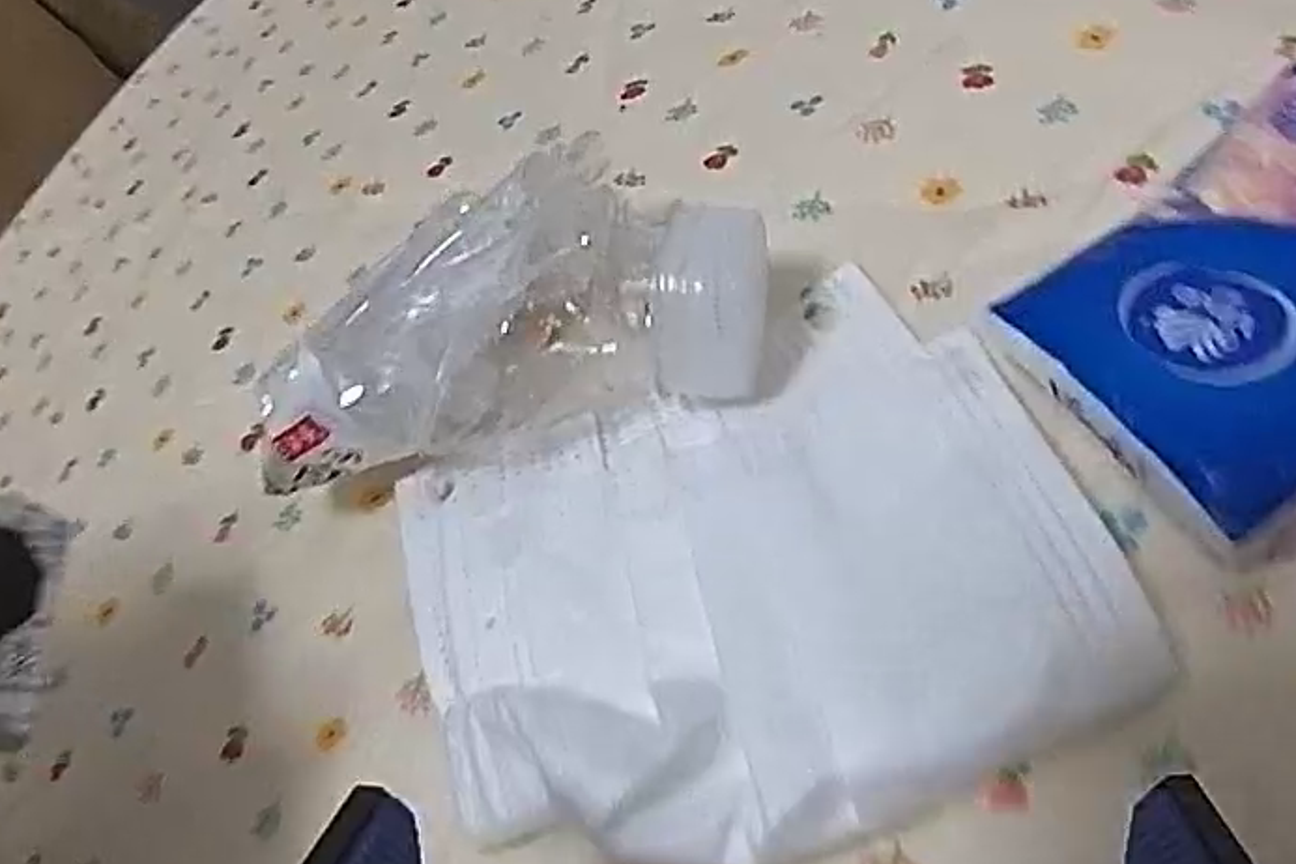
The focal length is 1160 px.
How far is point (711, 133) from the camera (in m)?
0.24
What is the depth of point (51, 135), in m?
0.53
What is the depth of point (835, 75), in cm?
23.9
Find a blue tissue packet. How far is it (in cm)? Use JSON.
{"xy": [1291, 311], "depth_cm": 14.1}
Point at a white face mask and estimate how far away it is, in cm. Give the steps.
Location: (767, 610)
Edge pixels: (449, 757), (1057, 455)
Span in the image = √((1057 - 449)² + (757 - 455)²) = 679 px
Physical span ≈ 10.1 cm
Depth = focal length × physical span / span in the image = 1160 × 10.1 / 679 = 17.3 cm
